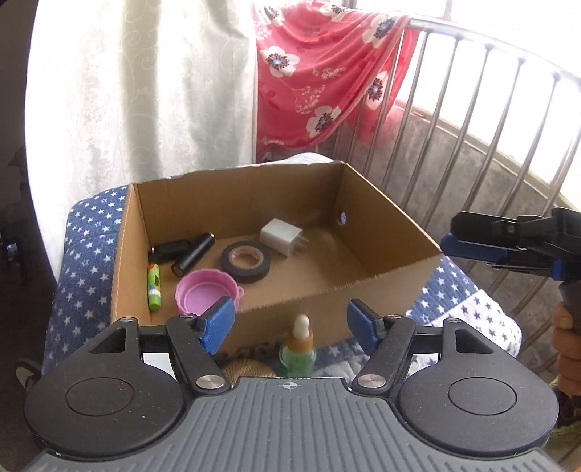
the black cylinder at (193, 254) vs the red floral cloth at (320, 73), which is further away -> the red floral cloth
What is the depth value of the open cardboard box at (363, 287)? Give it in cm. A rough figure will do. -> 21 centimetres
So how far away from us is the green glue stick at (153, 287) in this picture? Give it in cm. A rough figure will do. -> 28 centimetres
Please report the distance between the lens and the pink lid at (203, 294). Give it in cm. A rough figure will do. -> 30 centimetres
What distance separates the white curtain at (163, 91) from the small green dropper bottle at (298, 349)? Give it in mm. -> 870 millimetres
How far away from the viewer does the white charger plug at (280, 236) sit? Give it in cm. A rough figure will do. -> 36 centimetres
